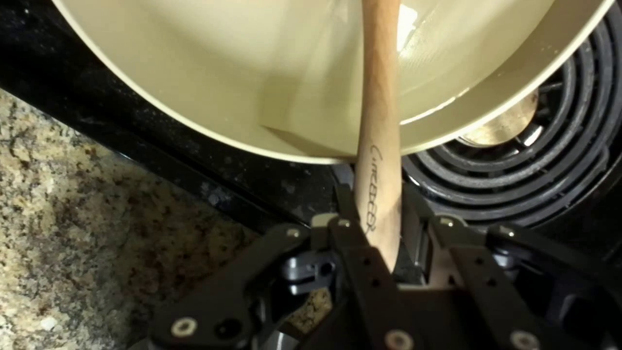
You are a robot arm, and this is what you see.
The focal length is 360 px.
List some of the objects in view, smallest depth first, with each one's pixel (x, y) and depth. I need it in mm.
1. cream-colored pan: [281, 79], 218 mm
2. coil stove burner: [530, 178], 246 mm
3. black electric stove: [558, 178], 247 mm

